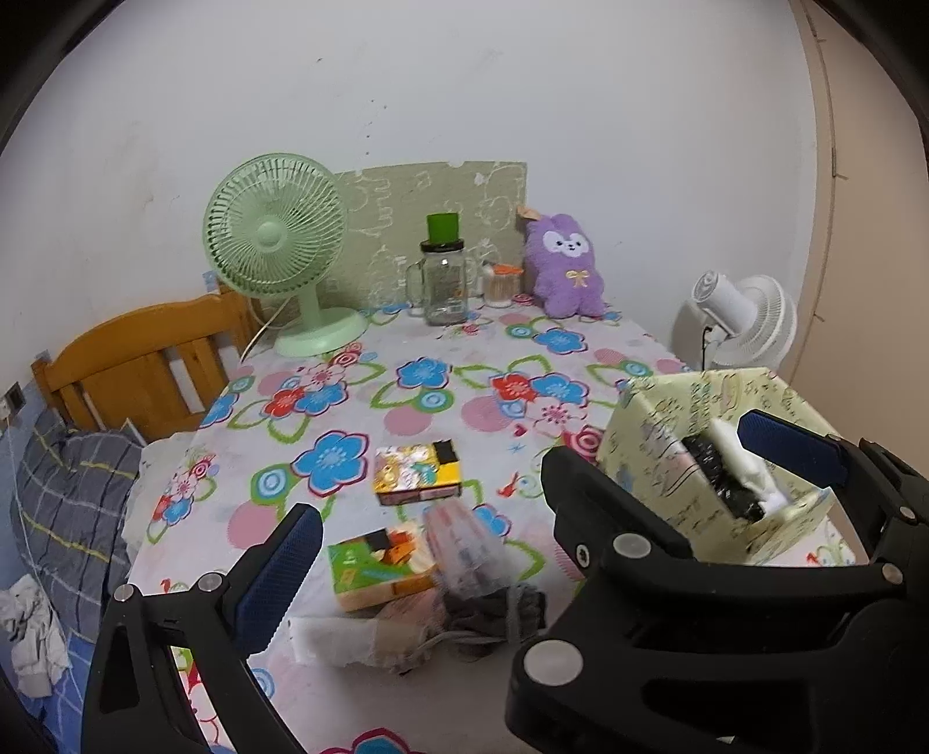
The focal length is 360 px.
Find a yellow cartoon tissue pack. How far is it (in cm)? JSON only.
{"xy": [407, 472], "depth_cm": 29.3}
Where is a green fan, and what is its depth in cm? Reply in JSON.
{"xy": [276, 216], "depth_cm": 36.5}
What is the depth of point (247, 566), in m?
0.072
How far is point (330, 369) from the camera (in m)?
0.496
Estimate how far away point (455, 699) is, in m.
0.163
